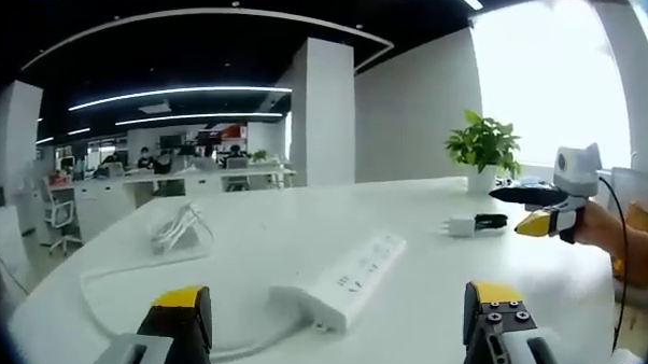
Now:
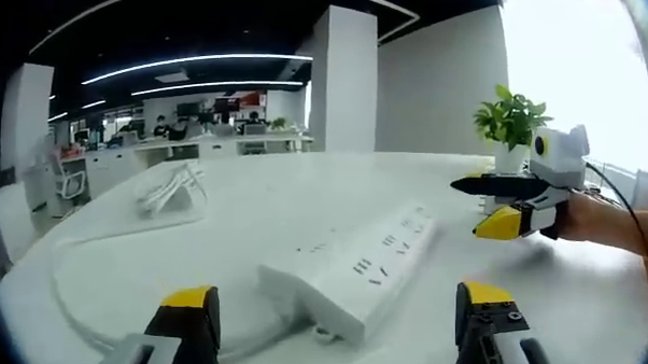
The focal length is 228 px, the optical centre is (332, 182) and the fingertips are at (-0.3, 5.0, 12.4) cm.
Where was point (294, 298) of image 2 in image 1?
[297, 305]
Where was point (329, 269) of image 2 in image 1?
[318, 284]
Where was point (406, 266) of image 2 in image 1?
[376, 279]
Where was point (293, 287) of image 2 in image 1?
[296, 297]
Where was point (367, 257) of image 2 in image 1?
[346, 274]
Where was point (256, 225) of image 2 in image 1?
[258, 257]
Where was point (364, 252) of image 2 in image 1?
[345, 270]
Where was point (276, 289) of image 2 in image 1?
[281, 300]
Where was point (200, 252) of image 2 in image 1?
[216, 280]
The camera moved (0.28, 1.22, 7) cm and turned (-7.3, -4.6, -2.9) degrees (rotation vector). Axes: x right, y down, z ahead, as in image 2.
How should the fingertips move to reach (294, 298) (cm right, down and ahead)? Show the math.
Match in image 1: (297, 305)
Lens distortion: too large to triangulate
Depth ~ 13.3 cm
Right of the camera ~ -2.5 cm
Down from the camera ~ 7.5 cm
Offset = (right, down, depth) - fingertips = (-2.5, 7.5, 13.3) - (-0.3, 5.0, 12.4) = (-2.2, 2.5, 0.9) cm
Between the fingers? no
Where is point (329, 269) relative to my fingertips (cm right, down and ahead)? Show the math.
Match in image 1: (318, 284)
Lens distortion: too large to triangulate
Depth ~ 14.1 cm
Right of the camera ~ -0.2 cm
Down from the camera ~ 5.7 cm
Offset = (right, down, depth) - fingertips = (-0.2, 5.7, 14.1) - (-0.3, 5.0, 12.4) = (0.1, 0.7, 1.7) cm
Between the fingers? no
